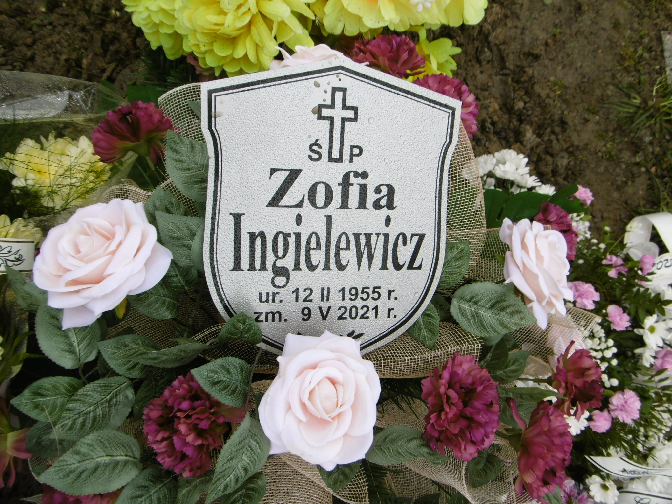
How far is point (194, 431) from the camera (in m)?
0.402
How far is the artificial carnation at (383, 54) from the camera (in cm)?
47.5
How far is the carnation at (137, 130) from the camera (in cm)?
45.5
